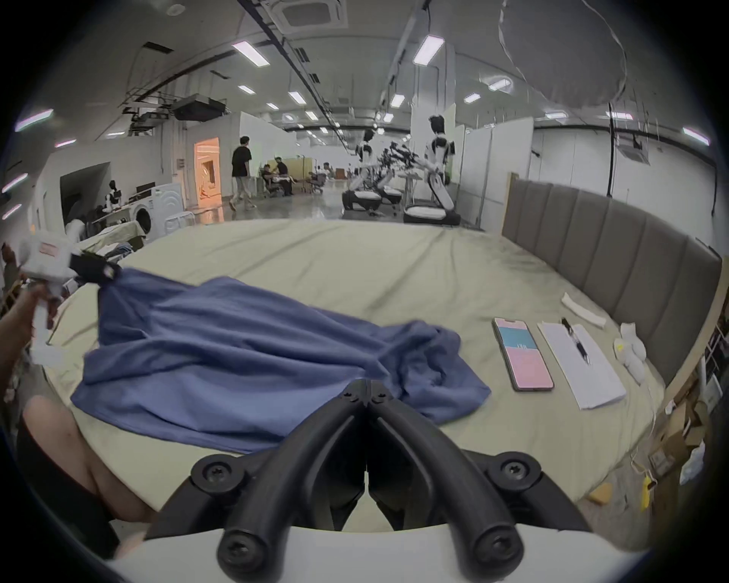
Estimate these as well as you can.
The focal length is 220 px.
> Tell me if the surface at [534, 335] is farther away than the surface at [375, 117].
nope
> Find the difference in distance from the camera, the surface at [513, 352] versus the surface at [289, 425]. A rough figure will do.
11 centimeters
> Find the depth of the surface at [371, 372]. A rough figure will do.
24 centimeters
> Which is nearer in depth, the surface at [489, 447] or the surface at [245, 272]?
the surface at [489, 447]
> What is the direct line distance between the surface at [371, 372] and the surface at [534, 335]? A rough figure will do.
33 centimeters
